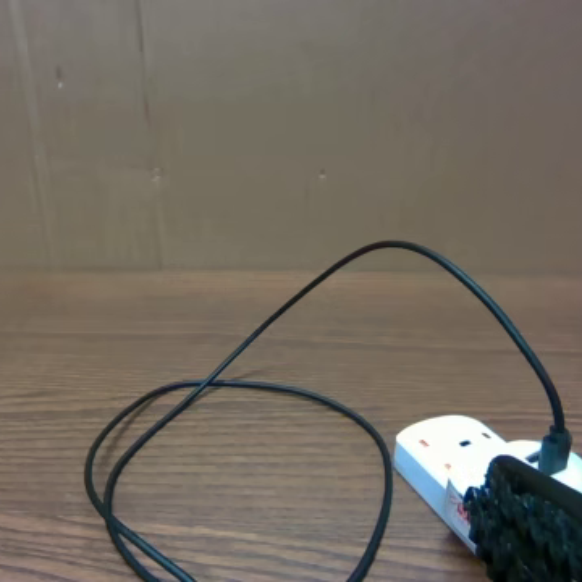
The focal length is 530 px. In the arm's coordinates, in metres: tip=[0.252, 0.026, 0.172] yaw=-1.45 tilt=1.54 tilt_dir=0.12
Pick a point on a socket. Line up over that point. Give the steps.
Socket: pixel (453, 458)
Spot straight below the gripper: below the picture
Gap right in the picture ≈ 0.126 m
Gap up in the picture ≈ 0.164 m
Picture right, in the arm's axes = (cos(yaw), sin(yaw)) = (cos(-1.45), sin(-1.45)) = (0.121, -0.993)
Picture up, in the arm's axes = (-sin(yaw), cos(yaw)) = (0.993, 0.121)
Move = gap right · picture right + gap up · picture up = 0.126 · (0.121, -0.993) + 0.164 · (0.993, 0.121) = (0.178, -0.105) m
Goal = tip + move = (0.252, 0.026) + (0.178, -0.105) = (0.430, -0.079) m
Distance to move = √(0.178² + (-0.105)²) = 0.207 m
Lined up before the move (within 0.02 m)? 0.207 ≥ 0.02, so no
